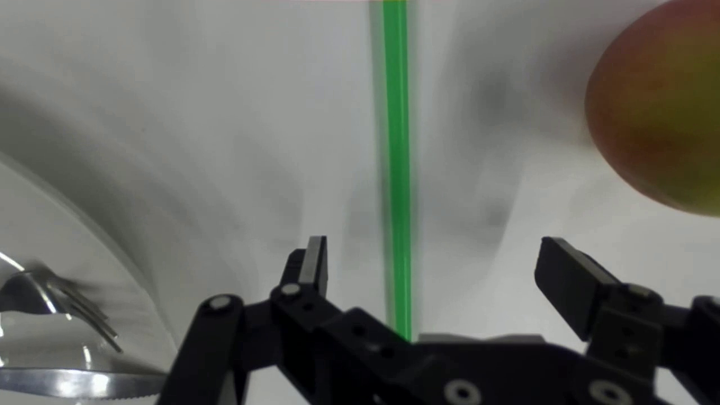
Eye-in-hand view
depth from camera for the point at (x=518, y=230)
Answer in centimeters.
approximately 17.1 cm

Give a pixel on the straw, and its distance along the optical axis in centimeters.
(x=398, y=169), 15.8 cm

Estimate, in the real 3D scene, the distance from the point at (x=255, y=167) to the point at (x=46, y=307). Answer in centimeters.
approximately 10.5 cm

